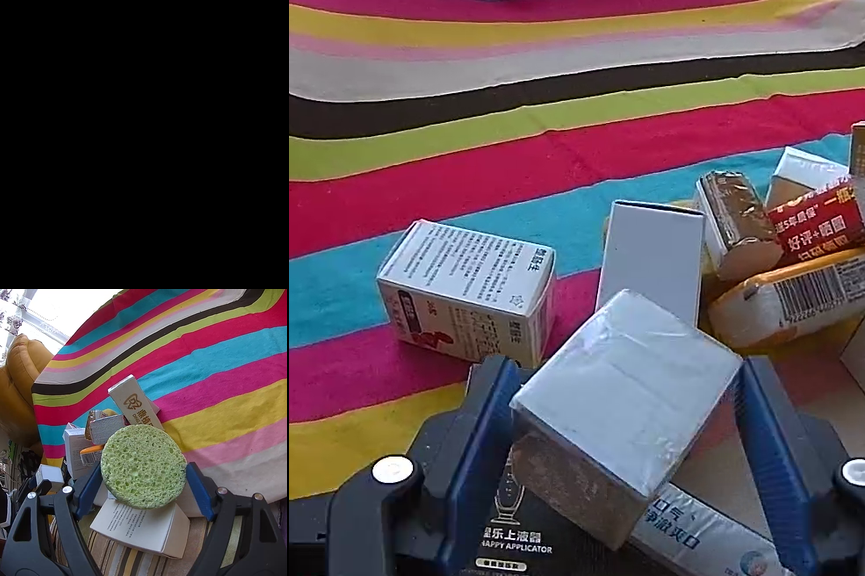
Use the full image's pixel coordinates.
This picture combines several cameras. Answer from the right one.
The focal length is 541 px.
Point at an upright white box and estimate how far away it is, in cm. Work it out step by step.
Location: (650, 258)
Opposite edges: (602, 254), (701, 269)
Size in the image = √((701 - 602)² + (269 - 254)²) = 100 px
True size ≈ 3.5 cm
Depth = focal length × true size / size in the image = 541 × 3.5 / 100 = 18.9 cm
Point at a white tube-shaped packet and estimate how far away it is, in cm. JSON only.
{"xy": [709, 549], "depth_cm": 14.0}
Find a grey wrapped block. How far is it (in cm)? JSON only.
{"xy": [625, 408], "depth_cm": 9.9}
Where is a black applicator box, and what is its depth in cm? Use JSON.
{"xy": [514, 557], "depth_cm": 12.8}
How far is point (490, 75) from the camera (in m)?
0.429
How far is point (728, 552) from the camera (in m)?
0.140
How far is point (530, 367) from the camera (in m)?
0.214
